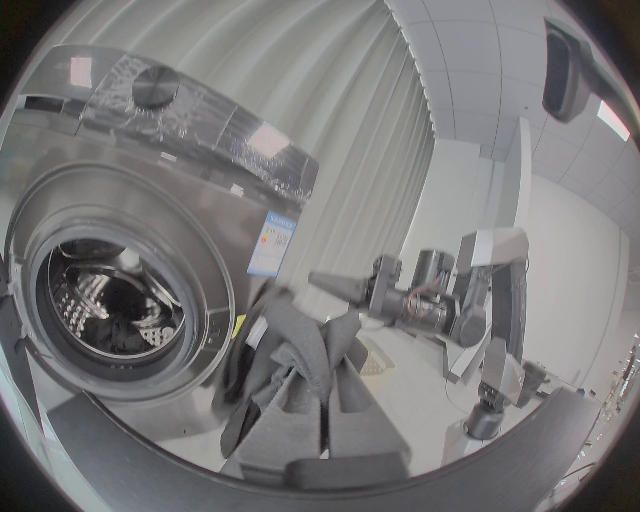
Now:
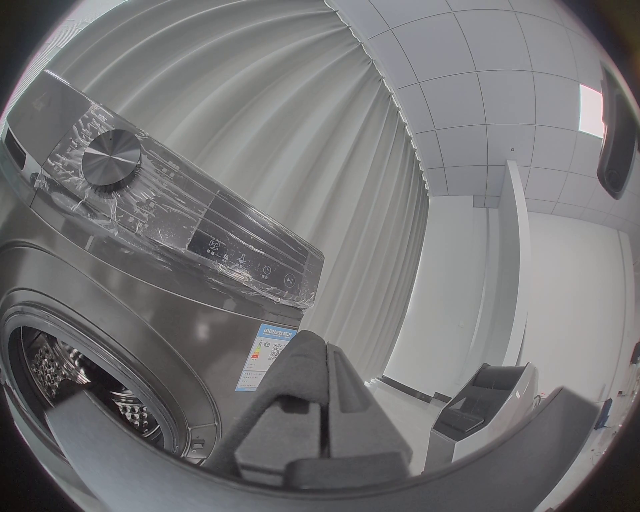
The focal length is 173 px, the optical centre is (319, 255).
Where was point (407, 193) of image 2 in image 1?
[411, 130]
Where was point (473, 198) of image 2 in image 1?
[480, 147]
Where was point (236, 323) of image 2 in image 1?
[249, 209]
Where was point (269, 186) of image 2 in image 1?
[268, 114]
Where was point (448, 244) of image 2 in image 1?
[448, 188]
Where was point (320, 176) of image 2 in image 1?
[319, 105]
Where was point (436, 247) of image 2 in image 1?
[435, 189]
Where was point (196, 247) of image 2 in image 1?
[222, 146]
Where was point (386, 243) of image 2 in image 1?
[384, 177]
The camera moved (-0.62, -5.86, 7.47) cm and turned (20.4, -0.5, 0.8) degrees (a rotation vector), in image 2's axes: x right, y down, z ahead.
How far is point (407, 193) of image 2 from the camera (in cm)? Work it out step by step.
In image 1: (411, 130)
Lens distortion: too large to triangulate
Estimated depth ≈ 166.3 cm
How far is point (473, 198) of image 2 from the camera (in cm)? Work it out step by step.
In image 1: (480, 147)
Lens distortion: too large to triangulate
Estimated depth ≈ 201.5 cm
